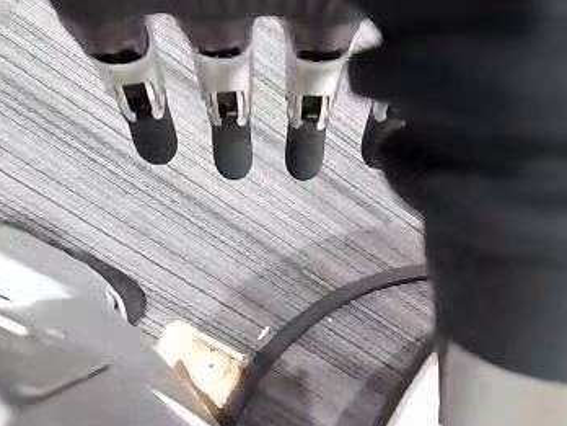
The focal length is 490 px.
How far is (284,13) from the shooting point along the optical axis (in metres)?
0.09

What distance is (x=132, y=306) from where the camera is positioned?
0.59 meters

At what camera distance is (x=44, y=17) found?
0.66 meters

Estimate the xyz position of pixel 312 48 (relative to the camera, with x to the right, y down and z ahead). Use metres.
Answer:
(0.008, -0.045, 0.146)

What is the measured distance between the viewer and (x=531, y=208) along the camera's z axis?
54 mm

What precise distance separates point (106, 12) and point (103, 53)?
0.139 feet

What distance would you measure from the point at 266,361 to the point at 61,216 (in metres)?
0.31

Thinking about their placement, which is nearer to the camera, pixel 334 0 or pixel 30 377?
pixel 334 0

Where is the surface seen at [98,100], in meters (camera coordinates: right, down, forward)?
(-0.231, -0.137, 0.648)

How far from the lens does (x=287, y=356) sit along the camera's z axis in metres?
0.63

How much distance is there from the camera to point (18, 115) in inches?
24.42

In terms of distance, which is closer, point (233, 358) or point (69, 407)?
point (69, 407)

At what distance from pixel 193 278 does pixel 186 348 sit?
0.09 m

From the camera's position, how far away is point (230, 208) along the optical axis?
2.152ft

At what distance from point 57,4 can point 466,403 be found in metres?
0.10

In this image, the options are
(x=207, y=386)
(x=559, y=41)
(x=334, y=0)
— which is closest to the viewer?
(x=559, y=41)

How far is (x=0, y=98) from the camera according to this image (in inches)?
24.43

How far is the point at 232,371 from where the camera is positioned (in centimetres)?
60.4

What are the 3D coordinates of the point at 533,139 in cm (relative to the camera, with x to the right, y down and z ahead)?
(2.5, -0.7, 5.2)

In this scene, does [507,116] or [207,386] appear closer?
[507,116]

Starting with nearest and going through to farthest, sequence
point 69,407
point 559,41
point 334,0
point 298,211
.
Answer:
point 559,41 < point 334,0 < point 69,407 < point 298,211

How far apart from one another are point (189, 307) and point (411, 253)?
32.4 cm
